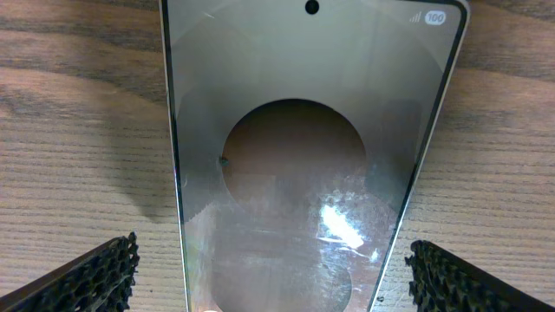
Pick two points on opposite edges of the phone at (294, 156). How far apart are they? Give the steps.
Actual size ≈ 8.5 cm
Edge pixels: (173, 156), (423, 156)
Size in the image = 423 - 173 = 250 px
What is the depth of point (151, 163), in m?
0.10
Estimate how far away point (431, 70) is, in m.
0.08
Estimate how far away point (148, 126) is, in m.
0.09
